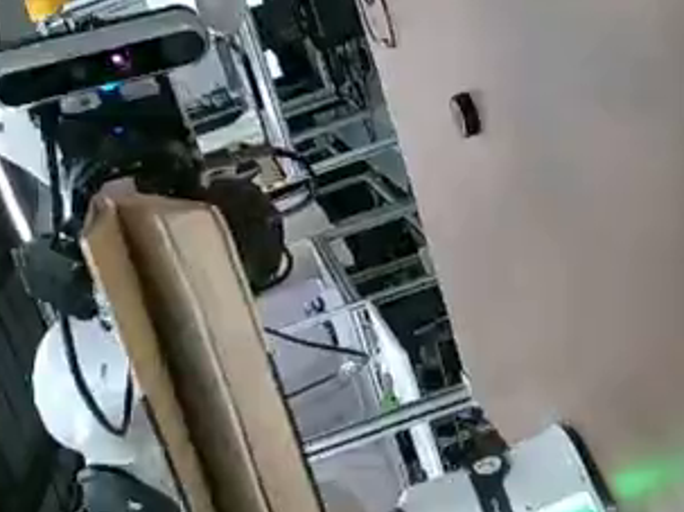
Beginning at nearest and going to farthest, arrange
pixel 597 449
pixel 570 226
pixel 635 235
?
pixel 635 235 < pixel 570 226 < pixel 597 449

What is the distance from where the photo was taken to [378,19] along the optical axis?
1481mm

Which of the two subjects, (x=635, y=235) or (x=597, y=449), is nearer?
(x=635, y=235)

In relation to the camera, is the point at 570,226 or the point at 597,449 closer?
the point at 570,226

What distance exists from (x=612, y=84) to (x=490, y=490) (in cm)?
57.8

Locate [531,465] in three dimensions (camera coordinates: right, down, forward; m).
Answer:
(0.243, 0.271, 1.124)

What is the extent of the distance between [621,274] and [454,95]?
39.8cm

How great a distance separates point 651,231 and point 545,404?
57.4 centimetres

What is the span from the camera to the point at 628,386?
90.4 cm

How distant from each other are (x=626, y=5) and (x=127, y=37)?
0.368 meters

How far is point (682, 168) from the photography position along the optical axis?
25.73 inches

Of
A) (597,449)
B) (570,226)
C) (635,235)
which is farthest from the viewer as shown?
(597,449)

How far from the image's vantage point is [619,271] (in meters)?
0.827

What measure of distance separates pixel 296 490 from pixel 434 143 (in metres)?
1.161

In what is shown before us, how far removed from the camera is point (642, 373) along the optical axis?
855 mm

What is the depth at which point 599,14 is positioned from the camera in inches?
27.89

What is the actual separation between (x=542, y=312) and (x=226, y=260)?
88.8 centimetres

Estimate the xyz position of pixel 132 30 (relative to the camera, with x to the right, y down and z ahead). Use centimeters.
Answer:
(-11.6, -12.4, 48.9)

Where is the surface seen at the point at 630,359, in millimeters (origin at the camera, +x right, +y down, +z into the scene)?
(281, 103, 871)

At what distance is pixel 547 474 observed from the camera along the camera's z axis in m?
1.111

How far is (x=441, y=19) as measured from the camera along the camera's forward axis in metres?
1.143

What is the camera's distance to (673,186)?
0.673 metres
